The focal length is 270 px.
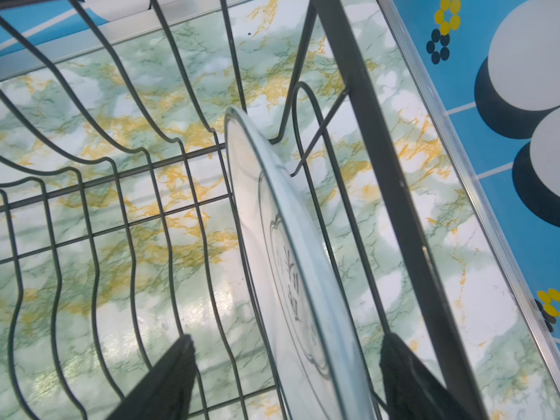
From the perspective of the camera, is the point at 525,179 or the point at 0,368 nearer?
the point at 0,368

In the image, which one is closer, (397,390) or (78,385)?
(397,390)

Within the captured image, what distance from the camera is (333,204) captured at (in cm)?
23.8

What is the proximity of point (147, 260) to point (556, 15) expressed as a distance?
1.157 feet

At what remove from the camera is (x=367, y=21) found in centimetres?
26.0

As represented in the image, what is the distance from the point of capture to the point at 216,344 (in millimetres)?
217

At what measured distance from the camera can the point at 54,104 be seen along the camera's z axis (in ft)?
0.743

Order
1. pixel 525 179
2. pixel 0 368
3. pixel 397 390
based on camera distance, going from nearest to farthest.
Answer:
pixel 397 390, pixel 0 368, pixel 525 179

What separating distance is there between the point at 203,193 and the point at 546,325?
346mm

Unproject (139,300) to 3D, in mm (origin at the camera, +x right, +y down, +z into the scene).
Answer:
(-109, 65, 215)

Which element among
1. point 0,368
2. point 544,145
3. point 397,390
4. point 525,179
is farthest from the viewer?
point 525,179

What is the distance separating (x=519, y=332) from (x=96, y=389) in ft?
1.126

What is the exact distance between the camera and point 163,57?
9.38 inches

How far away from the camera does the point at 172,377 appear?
87 millimetres

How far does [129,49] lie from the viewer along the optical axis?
0.778ft

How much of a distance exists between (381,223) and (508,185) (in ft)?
0.467

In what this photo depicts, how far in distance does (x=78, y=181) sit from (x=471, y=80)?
1.224 ft

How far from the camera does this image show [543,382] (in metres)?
0.235

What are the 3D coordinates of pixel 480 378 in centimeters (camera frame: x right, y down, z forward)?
(16.5, 12.9, 23.0)

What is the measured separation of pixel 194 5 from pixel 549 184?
0.354 m

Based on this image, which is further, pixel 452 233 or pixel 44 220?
pixel 452 233

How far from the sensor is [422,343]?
0.753 ft

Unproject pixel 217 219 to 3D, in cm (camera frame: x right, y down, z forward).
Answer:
(-5.1, 0.6, 22.6)
